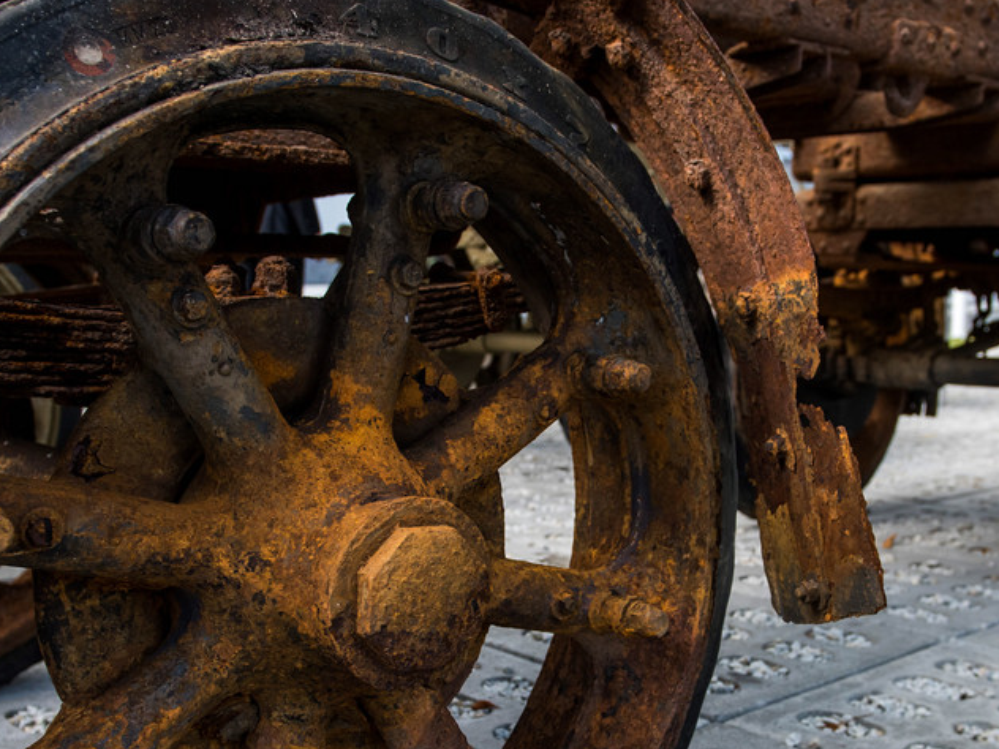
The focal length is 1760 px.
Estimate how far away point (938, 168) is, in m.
3.09
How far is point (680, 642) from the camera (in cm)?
173.6
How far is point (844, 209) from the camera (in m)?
3.30
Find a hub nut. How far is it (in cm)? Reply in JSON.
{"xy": [418, 596], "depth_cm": 151.8}
